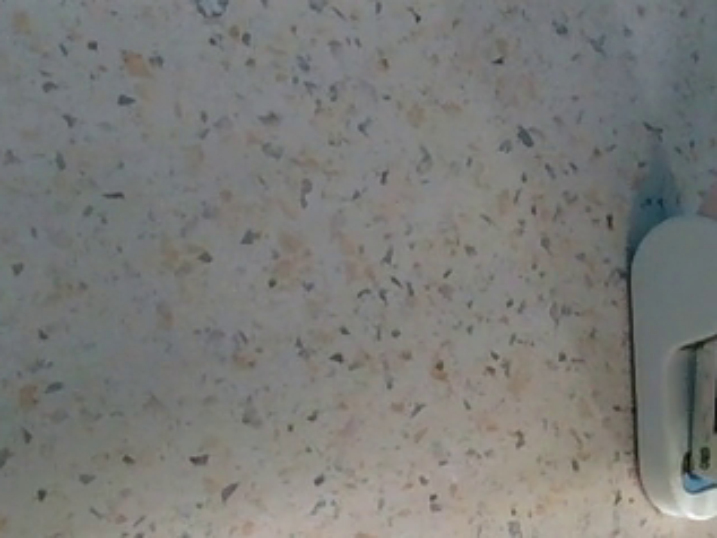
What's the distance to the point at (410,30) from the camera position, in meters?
~0.169 m
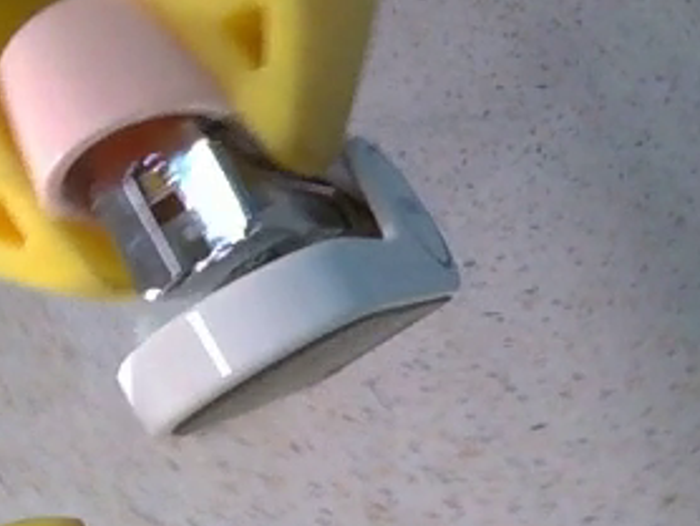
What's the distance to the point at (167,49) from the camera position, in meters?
~0.097 m
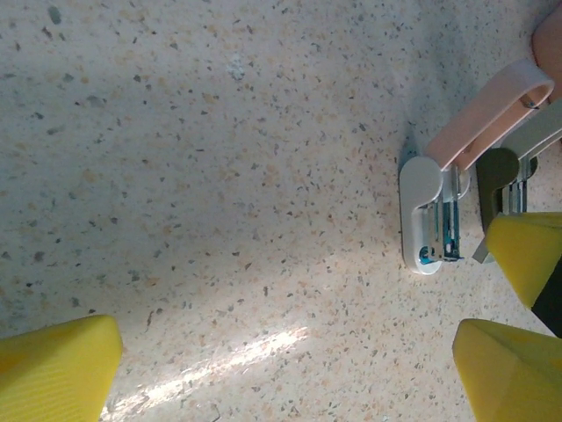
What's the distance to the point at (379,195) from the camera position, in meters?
~0.185 m
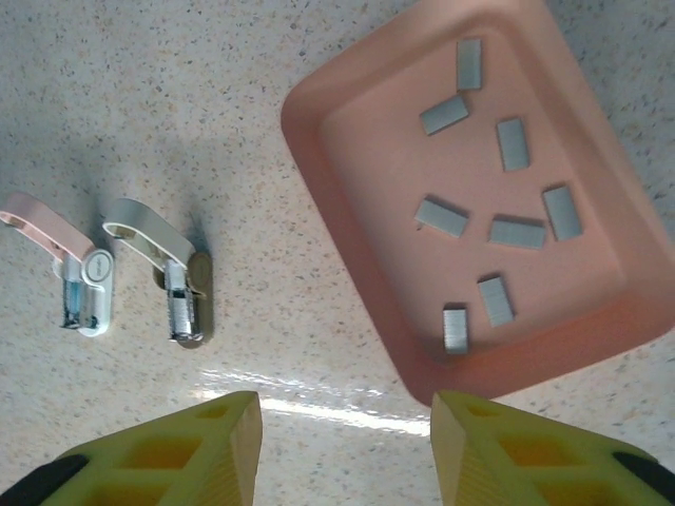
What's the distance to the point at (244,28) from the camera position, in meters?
~0.256 m
